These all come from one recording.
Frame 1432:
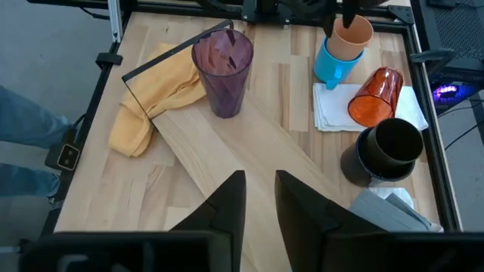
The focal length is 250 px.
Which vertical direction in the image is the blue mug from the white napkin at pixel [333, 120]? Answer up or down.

up

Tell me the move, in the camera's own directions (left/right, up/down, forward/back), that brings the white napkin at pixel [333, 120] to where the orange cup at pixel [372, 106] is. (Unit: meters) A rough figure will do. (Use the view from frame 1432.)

right 0.07 / up 0.03 / back 0.03

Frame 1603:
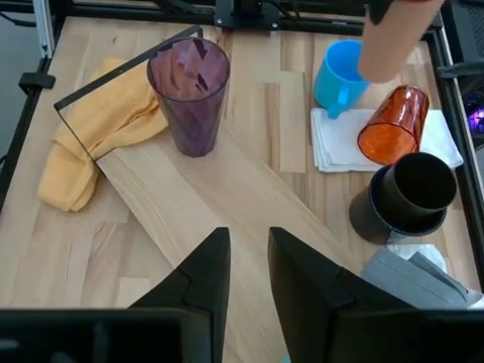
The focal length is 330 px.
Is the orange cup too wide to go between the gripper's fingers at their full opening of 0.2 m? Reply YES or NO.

NO

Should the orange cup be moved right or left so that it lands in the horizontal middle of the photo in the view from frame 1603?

left

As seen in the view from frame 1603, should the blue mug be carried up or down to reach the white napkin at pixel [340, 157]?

down

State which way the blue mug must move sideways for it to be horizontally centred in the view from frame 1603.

left

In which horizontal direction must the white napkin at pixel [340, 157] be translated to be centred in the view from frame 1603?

left

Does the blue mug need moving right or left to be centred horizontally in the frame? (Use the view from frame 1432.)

left

